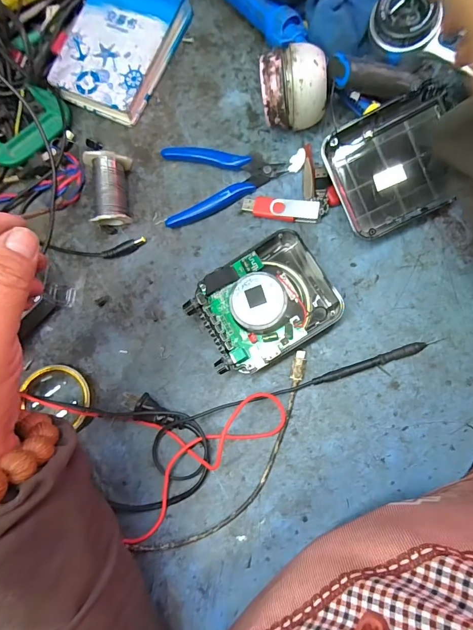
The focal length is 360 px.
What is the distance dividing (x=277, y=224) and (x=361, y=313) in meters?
0.12

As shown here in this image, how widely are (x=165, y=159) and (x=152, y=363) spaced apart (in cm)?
20.9

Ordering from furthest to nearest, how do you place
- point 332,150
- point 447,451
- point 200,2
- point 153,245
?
1. point 200,2
2. point 153,245
3. point 332,150
4. point 447,451

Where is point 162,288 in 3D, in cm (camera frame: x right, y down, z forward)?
(-7.2, -2.5, 36.4)

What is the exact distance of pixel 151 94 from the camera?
40.4 centimetres

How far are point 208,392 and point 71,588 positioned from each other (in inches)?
6.66

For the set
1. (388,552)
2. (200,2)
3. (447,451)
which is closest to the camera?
(388,552)

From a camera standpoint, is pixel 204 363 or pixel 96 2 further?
pixel 96 2

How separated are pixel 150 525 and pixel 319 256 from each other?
291 mm

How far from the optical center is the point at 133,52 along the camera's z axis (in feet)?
1.27

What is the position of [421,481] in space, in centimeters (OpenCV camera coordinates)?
(15.4, 13.9, 28.1)

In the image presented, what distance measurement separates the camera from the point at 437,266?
0.31 metres

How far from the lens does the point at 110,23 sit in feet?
1.30

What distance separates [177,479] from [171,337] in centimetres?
13.2

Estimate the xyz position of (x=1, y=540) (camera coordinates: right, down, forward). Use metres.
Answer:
(-0.117, 0.114, 0.181)

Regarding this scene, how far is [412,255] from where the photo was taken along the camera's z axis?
1.042ft

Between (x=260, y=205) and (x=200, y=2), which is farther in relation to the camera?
(x=200, y=2)

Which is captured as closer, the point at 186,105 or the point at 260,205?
the point at 260,205

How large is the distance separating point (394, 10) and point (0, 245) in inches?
14.20

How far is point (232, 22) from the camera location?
0.40 metres

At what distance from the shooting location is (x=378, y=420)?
0.30 m

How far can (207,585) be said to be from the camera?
301mm

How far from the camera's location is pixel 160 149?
39.3cm
